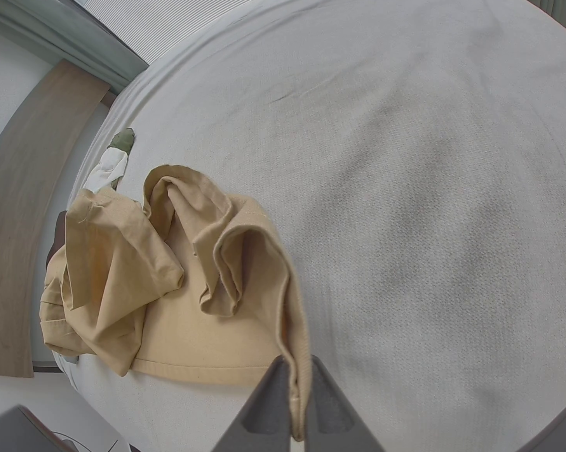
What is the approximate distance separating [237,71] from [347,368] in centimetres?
40.8

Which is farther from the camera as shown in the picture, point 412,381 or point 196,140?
point 196,140

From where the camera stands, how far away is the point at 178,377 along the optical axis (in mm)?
140

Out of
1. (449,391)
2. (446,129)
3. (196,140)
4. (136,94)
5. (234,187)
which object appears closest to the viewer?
(449,391)

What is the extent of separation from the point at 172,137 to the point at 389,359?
0.39 meters

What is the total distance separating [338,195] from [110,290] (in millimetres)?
205

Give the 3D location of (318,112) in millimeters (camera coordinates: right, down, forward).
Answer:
(33, -110, 182)

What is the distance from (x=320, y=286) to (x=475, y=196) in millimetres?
124

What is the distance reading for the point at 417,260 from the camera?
0.11 metres

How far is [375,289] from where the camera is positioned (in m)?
0.11

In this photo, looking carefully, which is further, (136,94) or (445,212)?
(136,94)

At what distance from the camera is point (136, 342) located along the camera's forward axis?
0.17m

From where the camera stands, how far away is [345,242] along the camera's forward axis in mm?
132

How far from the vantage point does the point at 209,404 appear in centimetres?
13.0

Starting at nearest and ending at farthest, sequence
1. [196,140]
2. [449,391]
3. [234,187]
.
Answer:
[449,391] → [234,187] → [196,140]

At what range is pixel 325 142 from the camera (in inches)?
6.55

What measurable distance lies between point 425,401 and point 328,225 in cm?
13.6

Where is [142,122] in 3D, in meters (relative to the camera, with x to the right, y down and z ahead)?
(-0.342, -0.261, 0.415)

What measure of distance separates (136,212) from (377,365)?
209mm

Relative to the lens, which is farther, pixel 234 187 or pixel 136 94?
pixel 136 94

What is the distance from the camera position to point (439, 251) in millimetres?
103

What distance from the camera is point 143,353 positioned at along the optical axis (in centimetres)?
16.7

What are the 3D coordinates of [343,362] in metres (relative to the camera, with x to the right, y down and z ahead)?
(0.038, 0.086, 0.106)
